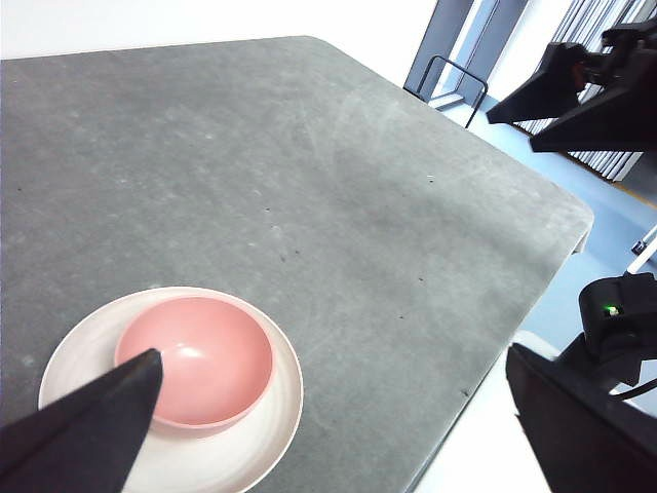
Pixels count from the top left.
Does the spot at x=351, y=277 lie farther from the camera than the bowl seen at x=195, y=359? Yes
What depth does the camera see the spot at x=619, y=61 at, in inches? Approximately 12.6 in
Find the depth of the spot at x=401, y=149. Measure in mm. Approximately 860 mm
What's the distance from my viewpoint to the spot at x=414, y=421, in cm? Approximately 44.5 cm
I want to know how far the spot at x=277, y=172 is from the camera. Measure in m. Approximately 0.687 m
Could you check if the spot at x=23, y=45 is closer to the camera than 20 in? No
